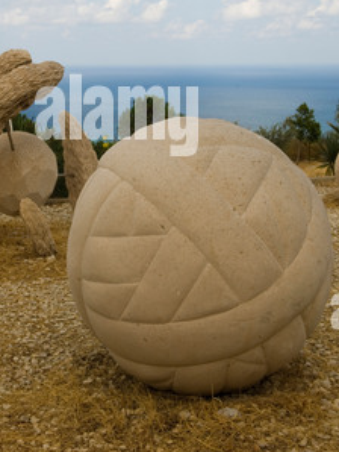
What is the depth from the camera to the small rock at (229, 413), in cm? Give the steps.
Edge pixels: (218, 410), (240, 415)
Physical size across the view ≈ 14.6 cm
Apparent size = √((240 − 218)² + (415 − 410)²) = 23 px
Focal length ≈ 650 px
Depth = focal length × physical size / apparent size = 650 × 14.6 / 23 = 412.6 cm
